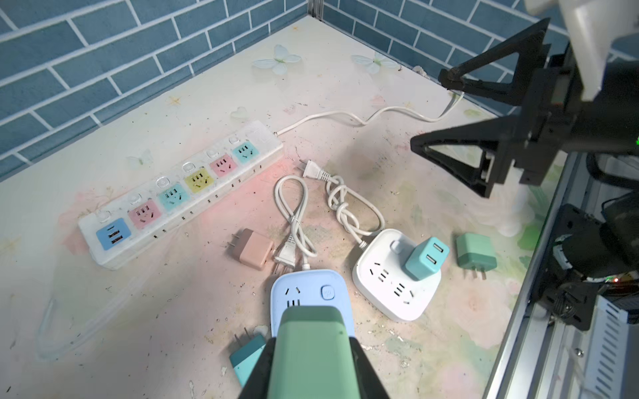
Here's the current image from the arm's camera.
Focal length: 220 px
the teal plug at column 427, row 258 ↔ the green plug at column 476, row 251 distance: 5 inches
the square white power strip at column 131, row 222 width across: 3 inches
